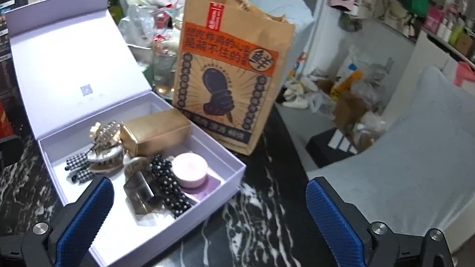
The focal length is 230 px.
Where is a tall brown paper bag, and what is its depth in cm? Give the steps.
Location: (233, 48)
Endpoints: (177, 56), (279, 81)
Span in pixels = sqrt((279 - 177)^2 + (81 - 56)^2) = 105 px
Real span ≈ 15.3 cm
Distance = focal length * real span / span in pixels = 230 * 15.3 / 105 = 33.5 cm
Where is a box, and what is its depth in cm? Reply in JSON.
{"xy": [78, 74], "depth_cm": 35.4}
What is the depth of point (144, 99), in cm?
41.2
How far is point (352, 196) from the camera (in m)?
0.637
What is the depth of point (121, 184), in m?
0.315
